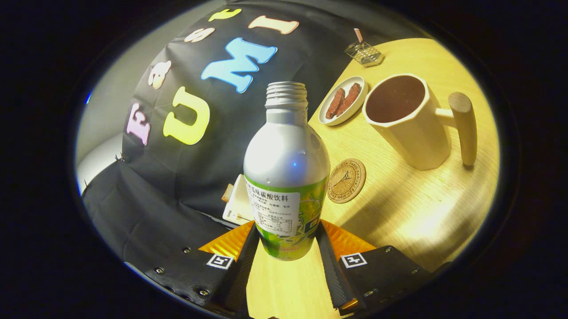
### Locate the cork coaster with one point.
(346,180)

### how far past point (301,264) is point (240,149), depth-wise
about 42.3 cm

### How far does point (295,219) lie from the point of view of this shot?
about 9.3 cm

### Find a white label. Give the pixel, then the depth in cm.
(272,212), 9.1 cm

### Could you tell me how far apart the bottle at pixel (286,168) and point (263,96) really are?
about 61.5 cm

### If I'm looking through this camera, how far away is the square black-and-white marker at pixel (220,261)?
about 6.2 cm

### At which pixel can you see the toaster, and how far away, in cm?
I don't see the toaster anywhere in the frame.

